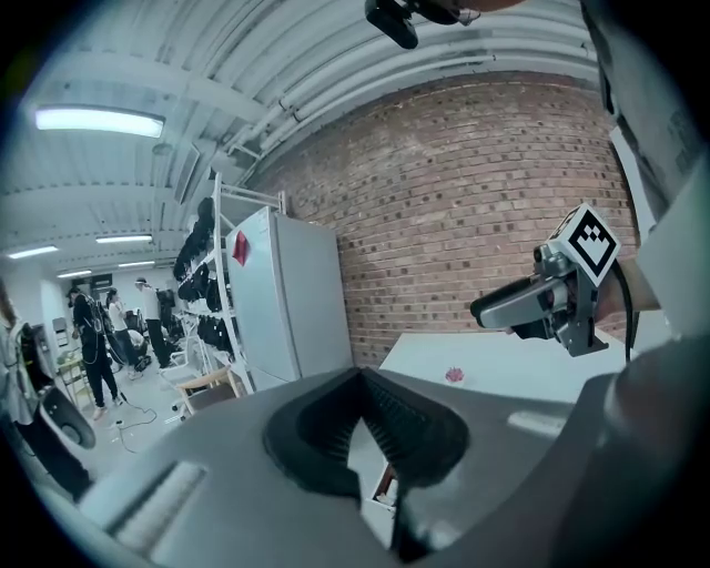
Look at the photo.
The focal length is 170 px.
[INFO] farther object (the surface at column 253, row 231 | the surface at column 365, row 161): surface at column 365, row 161
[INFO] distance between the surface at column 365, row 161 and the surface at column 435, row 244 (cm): 77
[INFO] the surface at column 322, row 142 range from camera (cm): 117
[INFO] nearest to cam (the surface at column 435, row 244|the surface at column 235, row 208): surface at column 435, row 244
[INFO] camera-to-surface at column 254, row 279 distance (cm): 76
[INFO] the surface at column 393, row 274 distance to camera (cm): 105
